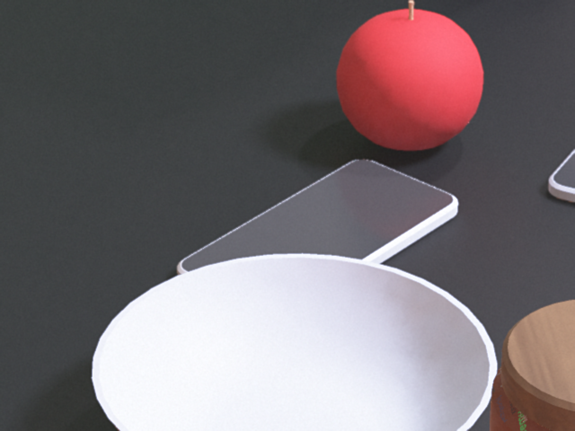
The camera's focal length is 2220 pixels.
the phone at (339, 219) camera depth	112.9 cm
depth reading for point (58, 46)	131.8 cm
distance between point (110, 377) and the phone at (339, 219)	20.5 cm
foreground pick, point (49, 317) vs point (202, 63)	Point (49, 317)
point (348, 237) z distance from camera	111.4 cm
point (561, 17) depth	134.4 cm
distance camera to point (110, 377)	96.7 cm
